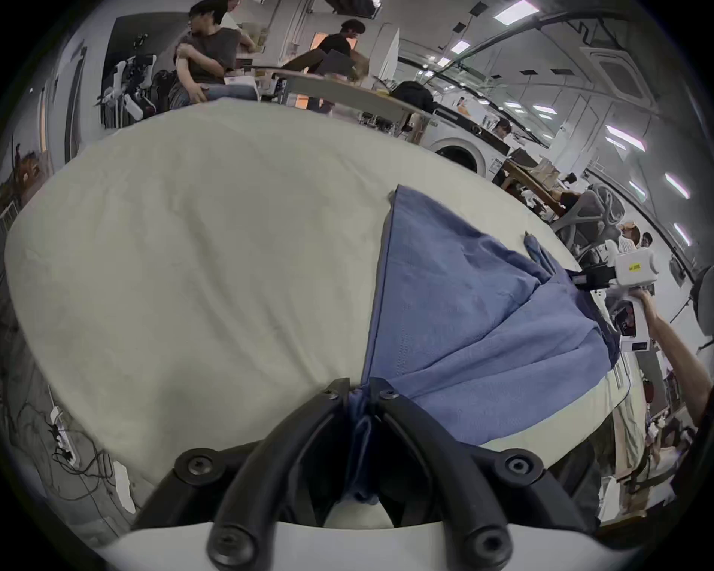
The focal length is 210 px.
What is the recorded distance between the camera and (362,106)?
0.908 meters

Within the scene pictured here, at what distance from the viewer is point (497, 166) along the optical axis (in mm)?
1104

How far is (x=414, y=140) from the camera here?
113.9cm

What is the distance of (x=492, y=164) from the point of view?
3.625 ft

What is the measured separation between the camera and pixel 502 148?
100.8cm

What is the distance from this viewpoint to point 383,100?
32.51 inches

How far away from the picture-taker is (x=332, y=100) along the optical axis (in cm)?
90.0

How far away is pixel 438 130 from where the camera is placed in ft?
3.378

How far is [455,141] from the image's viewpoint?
1061 mm
